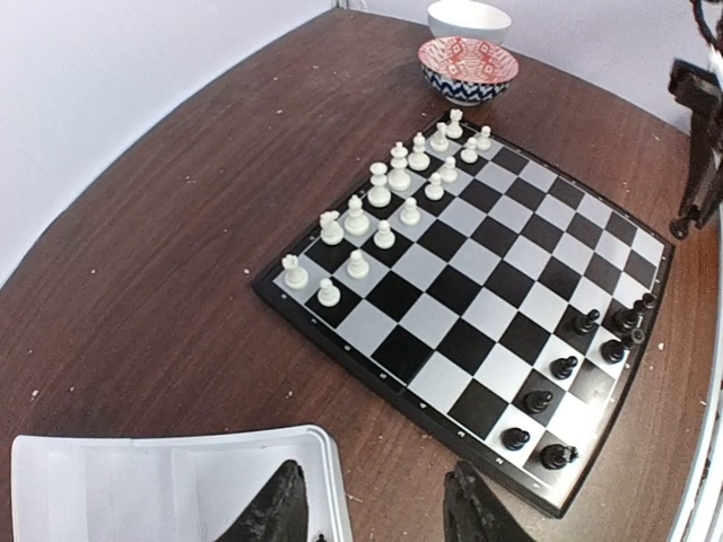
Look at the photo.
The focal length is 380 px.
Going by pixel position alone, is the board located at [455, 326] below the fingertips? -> No.
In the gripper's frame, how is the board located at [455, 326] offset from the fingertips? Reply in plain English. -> It's 57 mm to the right, 51 mm down and 165 mm forward.
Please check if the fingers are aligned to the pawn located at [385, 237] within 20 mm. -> Yes.
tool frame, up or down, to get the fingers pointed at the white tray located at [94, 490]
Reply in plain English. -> Move the gripper down.
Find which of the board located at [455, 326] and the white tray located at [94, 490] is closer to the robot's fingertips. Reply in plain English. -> The board is the nearer one.
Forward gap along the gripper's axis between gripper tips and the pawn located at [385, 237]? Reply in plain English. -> About 221 mm along the axis.
